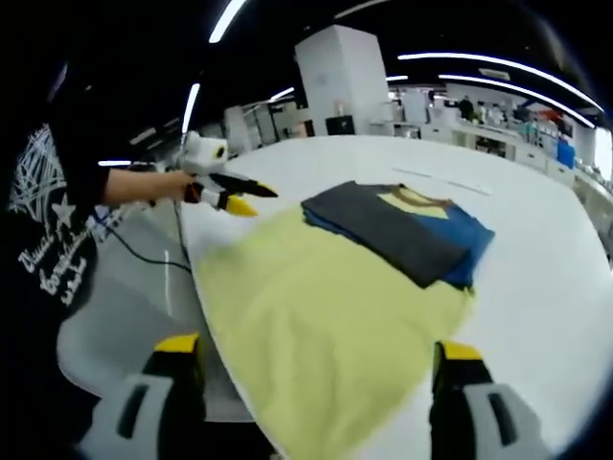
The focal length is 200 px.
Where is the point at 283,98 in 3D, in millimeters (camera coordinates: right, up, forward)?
(-918, 4332, 4608)

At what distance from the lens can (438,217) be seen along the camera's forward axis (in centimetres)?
29.4

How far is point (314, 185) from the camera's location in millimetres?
526

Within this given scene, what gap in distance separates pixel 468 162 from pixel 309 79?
3024 millimetres

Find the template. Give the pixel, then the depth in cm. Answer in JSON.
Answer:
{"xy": [315, 296], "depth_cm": 22.5}

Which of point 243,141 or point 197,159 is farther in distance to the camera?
point 243,141

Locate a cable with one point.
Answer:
[145,259]

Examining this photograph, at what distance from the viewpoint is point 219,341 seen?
0.193 meters

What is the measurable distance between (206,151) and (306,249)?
238 millimetres

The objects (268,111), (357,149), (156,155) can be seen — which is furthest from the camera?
(268,111)

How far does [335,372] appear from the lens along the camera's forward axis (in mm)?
150

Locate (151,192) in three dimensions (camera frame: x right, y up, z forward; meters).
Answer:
(-0.319, 0.109, 0.286)

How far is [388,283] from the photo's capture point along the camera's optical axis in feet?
0.715

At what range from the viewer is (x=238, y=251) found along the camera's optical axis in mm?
335

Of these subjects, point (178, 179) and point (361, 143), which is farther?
point (361, 143)

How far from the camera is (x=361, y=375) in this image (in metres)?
0.143

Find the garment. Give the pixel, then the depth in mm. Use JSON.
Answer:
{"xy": [393, 230], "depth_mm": 286}

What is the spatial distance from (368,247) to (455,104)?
21.363ft

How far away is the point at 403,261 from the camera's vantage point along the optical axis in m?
0.234

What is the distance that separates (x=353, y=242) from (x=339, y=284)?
79mm
